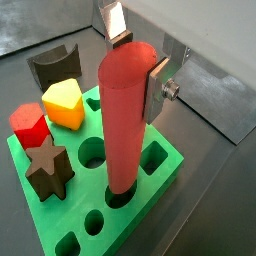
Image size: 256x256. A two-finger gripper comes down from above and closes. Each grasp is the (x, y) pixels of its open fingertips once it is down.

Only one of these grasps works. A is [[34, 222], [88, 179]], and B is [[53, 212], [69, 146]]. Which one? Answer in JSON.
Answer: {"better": "B", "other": "slips"}

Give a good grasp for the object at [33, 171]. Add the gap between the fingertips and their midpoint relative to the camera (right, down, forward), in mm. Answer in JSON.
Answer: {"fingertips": [[24, 191], [74, 153]], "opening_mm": 76, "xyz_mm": [-110, 47, 231]}

